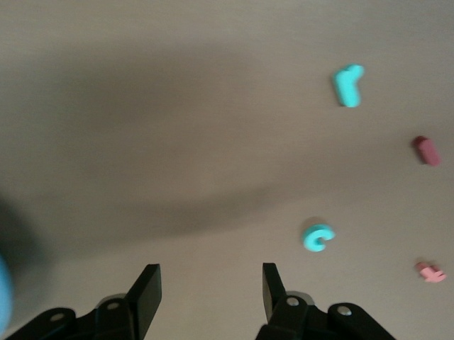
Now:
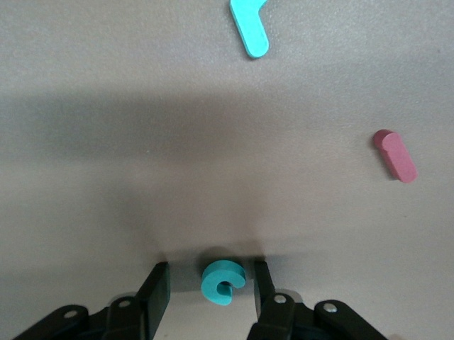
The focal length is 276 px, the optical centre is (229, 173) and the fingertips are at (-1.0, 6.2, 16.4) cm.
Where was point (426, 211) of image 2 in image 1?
[442, 180]
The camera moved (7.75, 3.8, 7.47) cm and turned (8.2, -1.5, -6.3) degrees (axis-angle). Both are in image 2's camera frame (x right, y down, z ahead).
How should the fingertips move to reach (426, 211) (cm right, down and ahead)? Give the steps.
Same point in image 1: (442, 180)
Lens distortion: small
Corrected for the turn = (442, 180) rotated by (-8.2, 1.5, 6.3) degrees = (454, 245)
Shift in y = 245 − 211 = 34 px
Pixels from centre = 245 − 173 = 72 px
Depth = (focal length × move down − pixels from centre × move ahead) / shift = (276 × 3.8 − 72 × 7.47) / 34 = (1048.8 − 537.84) / 34 = 510.96 / 34 = 15.0 cm
Right of the camera ≈ 10.9 cm
Down from the camera ≈ 2.1 cm
Offset = (right, down, depth) − fingertips = (10.9, 2.1, 15.0) − (-1.0, 6.2, 16.4) = (11.9, -4.1, -1.4) cm
Would the fingertips close on that exact spot? no
